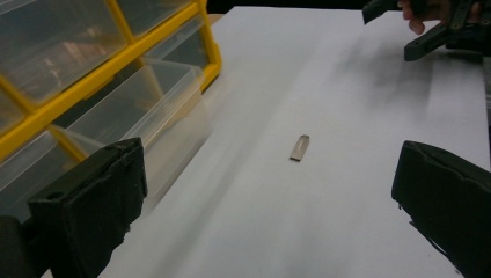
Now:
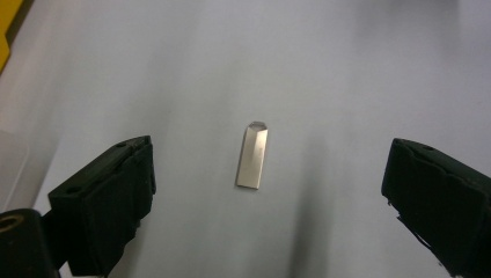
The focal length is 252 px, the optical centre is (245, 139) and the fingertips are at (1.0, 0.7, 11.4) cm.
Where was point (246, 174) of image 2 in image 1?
[295, 153]
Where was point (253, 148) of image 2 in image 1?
[301, 144]
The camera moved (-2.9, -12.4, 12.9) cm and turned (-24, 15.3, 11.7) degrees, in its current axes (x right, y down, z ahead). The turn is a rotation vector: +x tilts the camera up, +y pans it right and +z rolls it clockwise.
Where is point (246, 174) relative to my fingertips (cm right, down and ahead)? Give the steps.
Same point in image 1: (295, 153)
Lens distortion: small
Without the rotation = (295, 153) rotated by (24, -15.3, -11.7) degrees = (218, 40)
Disparity in y = 40 - 174 = -134 px
Pixels from centre = 40 - 139 = -99 px
Depth = (focal length * move down - pixels from centre * move ahead) / disparity = (252 * (-12.4) - (-99) * 12.9) / (-134) = (-3124.8 - (-1277.1)) / (-134) = -1847.7 / (-134) = 13.8 cm
Right of the camera = (x - centre x) * depth / focal length = (246 - 245) * 13.8 / 252 = 0.1 cm
Down from the camera = (y - centre y) * depth / focal length = (174 - 139) * 13.8 / 252 = 1.9 cm
Offset = (right, down, depth) - fingertips = (0.1, 1.9, 13.8) - (1.0, 0.7, 11.4) = (-0.9, 1.2, 2.4) cm
Would closing now pinch that exact spot? no
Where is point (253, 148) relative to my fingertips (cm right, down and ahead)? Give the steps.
Same point in image 1: (301, 144)
Lens distortion: small
Without the rotation = (301, 144) rotated by (24, -15.3, -11.7) degrees = (223, 29)
Disparity in y = 29 - 148 = -119 px
Pixels from centre = 29 - 139 = -110 px
Depth = (focal length * move down - pixels from centre * move ahead) / disparity = (252 * (-12.4) - (-110) * 12.9) / (-119) = (-3124.8 - (-1419)) / (-119) = -1705.8 / (-119) = 14.3 cm
Right of the camera = (x - centre x) * depth / focal length = (253 - 245) * 14.3 / 252 = 0.5 cm
Down from the camera = (y - centre y) * depth / focal length = (148 - 139) * 14.3 / 252 = 0.5 cm
Offset = (right, down, depth) - fingertips = (0.5, 0.5, 14.3) - (1.0, 0.7, 11.4) = (-0.5, -0.2, 2.9) cm
Would closing now pinch that exact spot? no
